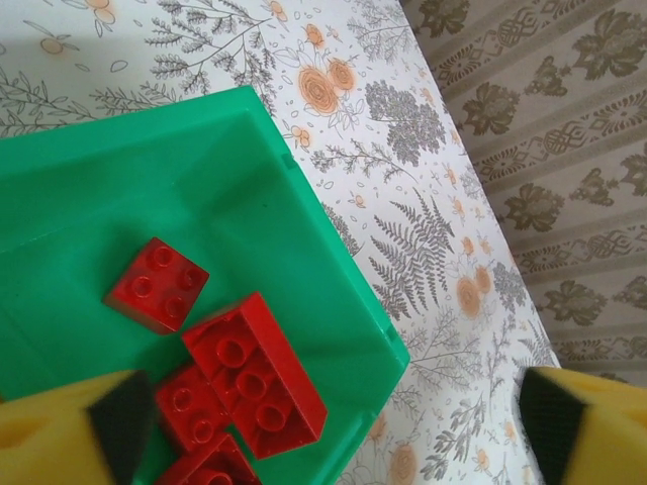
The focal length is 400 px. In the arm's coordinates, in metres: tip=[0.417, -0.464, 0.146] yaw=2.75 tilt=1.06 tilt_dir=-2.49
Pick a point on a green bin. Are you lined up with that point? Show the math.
Green bin: at (152, 172)
Where the gripper would land if lowered vertically: (175, 397)
Offset right in the image ≈ -0.031 m
Offset up in the image ≈ 0.086 m
Image right, in the arm's axes = (cos(yaw), sin(yaw)) = (cos(2.75), sin(2.75)) = (-0.924, 0.382)
Image up, in the arm's axes = (-sin(yaw), cos(yaw)) = (-0.382, -0.924)
Move = offset right · image right + offset up · image up = -0.031 · (-0.924, 0.382) + 0.086 · (-0.382, -0.924) = (-0.004, -0.091) m
Goal = tip + move = (0.417, -0.464) + (-0.004, -0.091) = (0.413, -0.555) m
Distance to move = √((-0.004)² + (-0.091)²) = 0.091 m
Lined up (within 0.02 m)? 0.091 ≥ 0.02, so no
